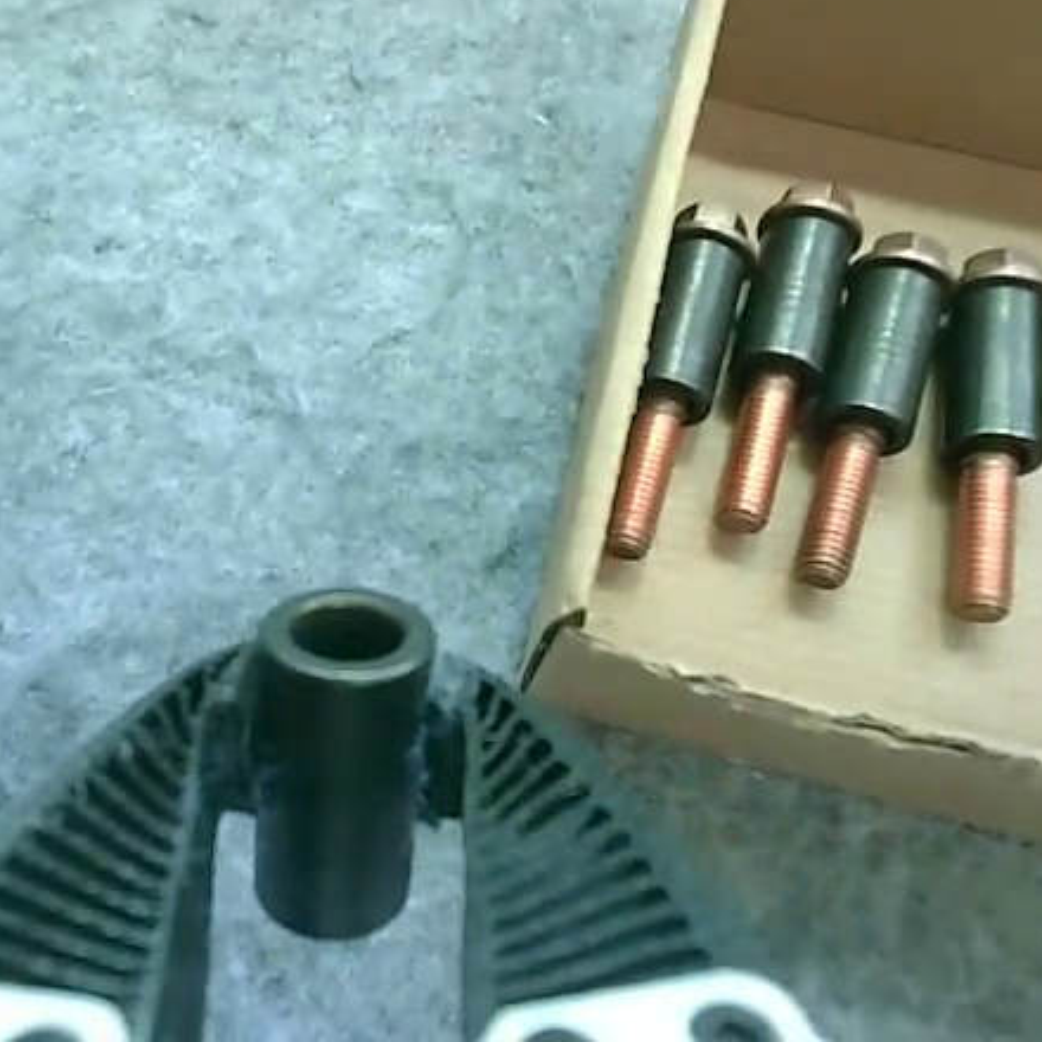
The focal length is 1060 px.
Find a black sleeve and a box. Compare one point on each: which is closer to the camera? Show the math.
Black sleeve: at (337, 747), depth: about 11.3 cm
Box: at (801, 723), depth: about 14.4 cm
Compare the depths: 11.3 < 14.4
Answer: black sleeve
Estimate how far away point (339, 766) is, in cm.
11.4
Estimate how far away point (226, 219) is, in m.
0.23
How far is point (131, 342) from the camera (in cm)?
22.0
